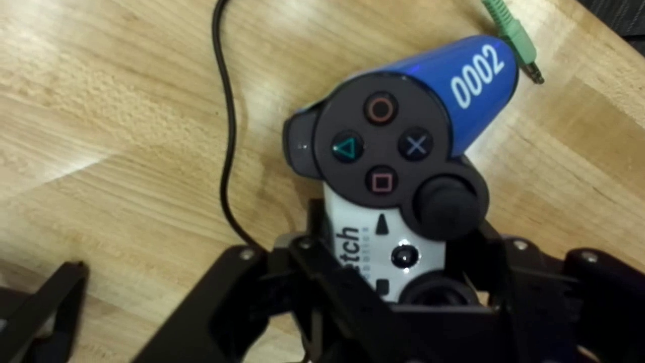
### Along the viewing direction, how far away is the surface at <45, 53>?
15.2 centimetres

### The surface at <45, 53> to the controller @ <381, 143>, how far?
14.2 centimetres

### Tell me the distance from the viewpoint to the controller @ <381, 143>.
12.2 centimetres

